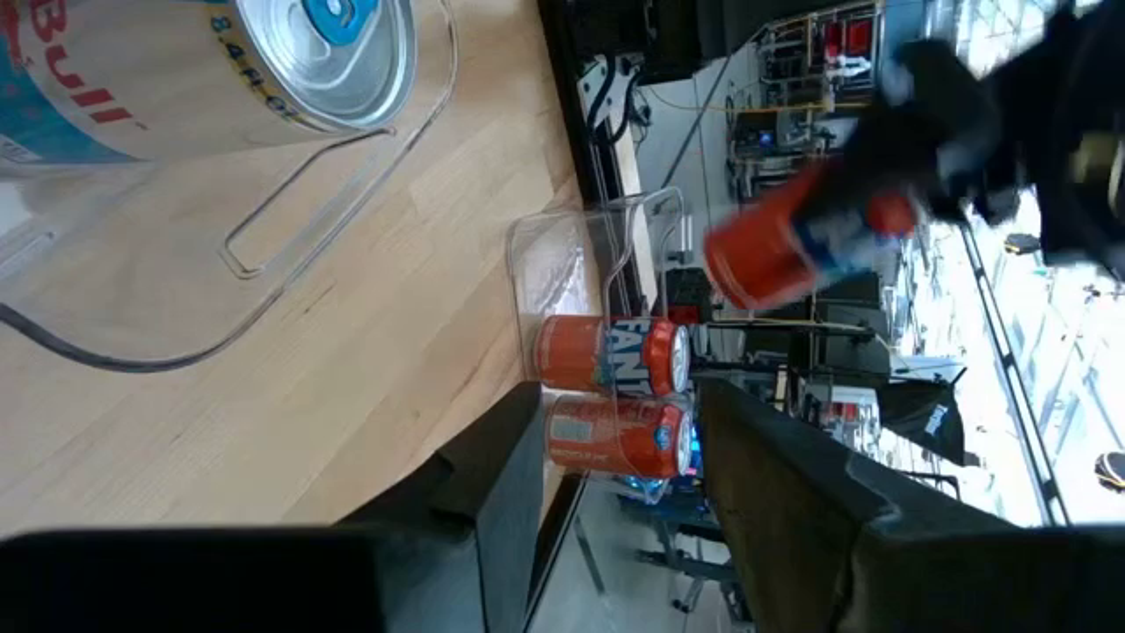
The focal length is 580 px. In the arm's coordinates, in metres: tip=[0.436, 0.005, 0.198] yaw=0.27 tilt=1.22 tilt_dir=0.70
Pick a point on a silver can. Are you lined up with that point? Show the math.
Silver can: at (146, 80)
Where the gripper would land if lowered straight down: (18, 381)
Error right in the image ≈ -0.027 m (measured parallel to the ground, though from here the point appears right of the landing spot)
Error up in the image ≈ 0.070 m
Image right, in the arm's axes = (cos(yaw), sin(yaw)) = (cos(0.27), sin(0.27)) = (0.964, 0.267)
Image up, in the arm's axes = (-sin(yaw), cos(yaw)) = (-0.267, 0.964)
Move = error right · image right + error up · image up = -0.027 · (0.964, 0.267) + 0.070 · (-0.267, 0.964) = (-0.045, 0.060) m
Goal = tip + move = (0.436, 0.005) + (-0.045, 0.060) = (0.391, 0.065) m
Distance to move = √((-0.045)² + 0.060²) = 0.075 m
Lined up (within 0.02 m)? 0.075 ≥ 0.02, so no
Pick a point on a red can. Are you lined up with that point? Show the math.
Red can: at (635, 440)
Where the gripper would land if lowered straight down: (18, 381)
Error right in the image ≈ 0.358 m
Error up in the image ≈ -0.067 m
Image right, in the arm's axes = (cos(yaw), sin(yaw)) = (cos(0.27), sin(0.27)) = (0.964, 0.267)
Image up, in the arm's axes = (-sin(yaw), cos(yaw)) = (-0.267, 0.964)
Move = error right · image right + error up · image up = 0.358 · (0.964, 0.267) + (-0.067) · (-0.267, 0.964) = (0.363, 0.031) m
Goal = tip + move = (0.436, 0.005) + (0.363, 0.031) = (0.799, 0.036) m
Distance to move = √(0.363² + 0.031²) = 0.364 m
Lined up (within 0.02 m)? 0.364 ≥ 0.02, so no
